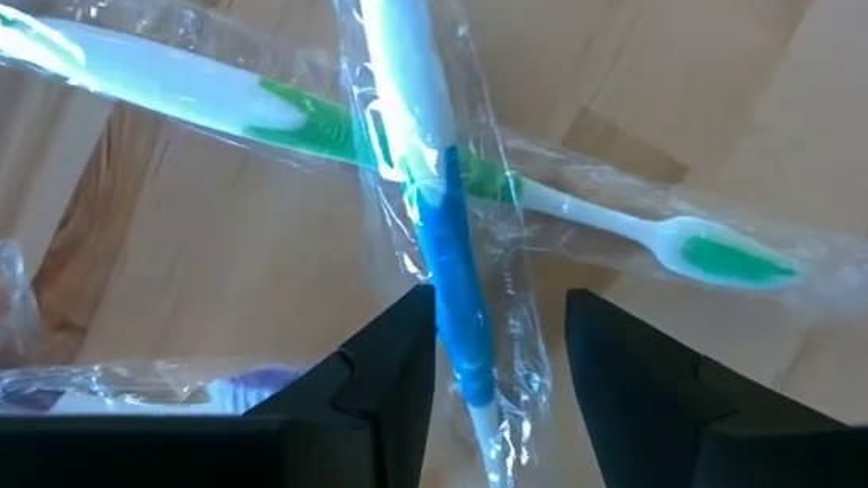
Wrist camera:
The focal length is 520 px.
How far must the arm move sideways so the gripper is aligned with the blue-handled toothbrush located at (446, 236)? 0.011 metres to the left.
How far away does the blue-handled toothbrush located at (446, 236) sit from the point where this was shot? 0.106 metres.
